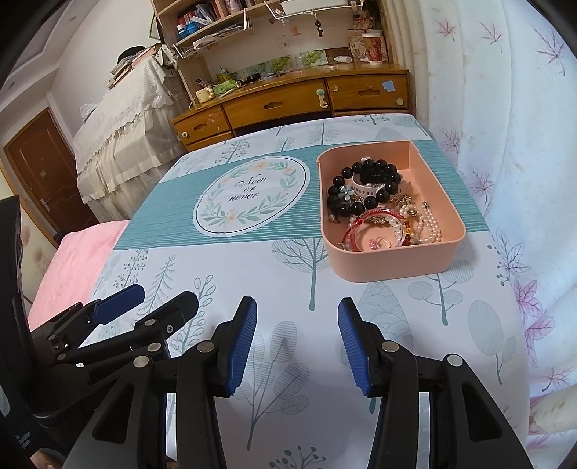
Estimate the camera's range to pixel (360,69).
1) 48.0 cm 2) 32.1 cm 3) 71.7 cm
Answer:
3
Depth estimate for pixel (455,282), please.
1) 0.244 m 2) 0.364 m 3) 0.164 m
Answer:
3
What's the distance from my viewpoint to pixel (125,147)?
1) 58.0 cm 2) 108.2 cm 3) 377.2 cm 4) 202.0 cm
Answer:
2
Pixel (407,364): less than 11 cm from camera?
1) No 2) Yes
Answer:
2
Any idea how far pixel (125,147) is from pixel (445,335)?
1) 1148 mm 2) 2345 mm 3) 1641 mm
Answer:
3
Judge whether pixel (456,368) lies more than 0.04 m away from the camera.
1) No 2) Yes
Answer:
2
